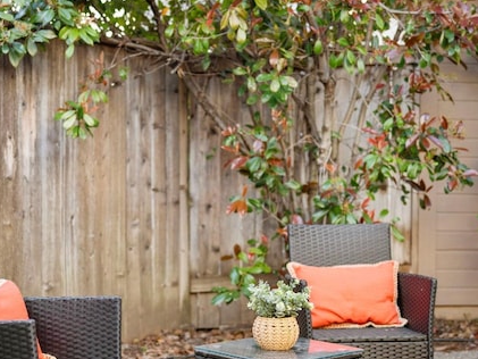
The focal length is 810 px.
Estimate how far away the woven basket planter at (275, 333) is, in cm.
268.0
